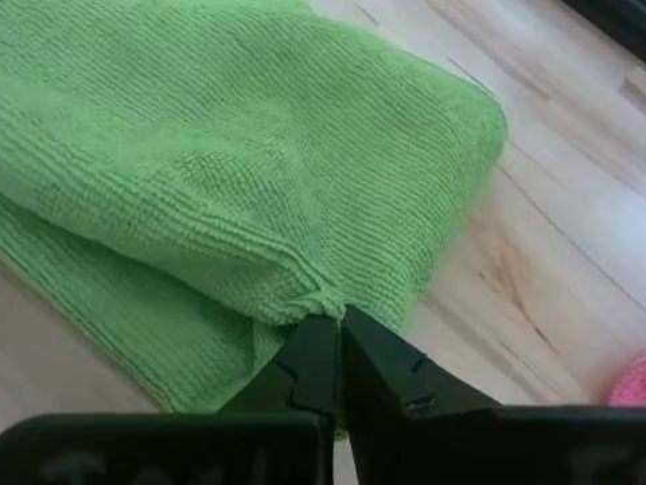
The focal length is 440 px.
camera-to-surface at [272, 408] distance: 5.7 cm
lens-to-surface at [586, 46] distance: 27.1 cm
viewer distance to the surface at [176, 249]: 10.2 cm
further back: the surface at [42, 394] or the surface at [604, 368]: the surface at [604, 368]
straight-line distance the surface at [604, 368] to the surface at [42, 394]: 18.4 cm
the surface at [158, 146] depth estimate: 11.5 cm
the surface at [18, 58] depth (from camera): 12.3 cm
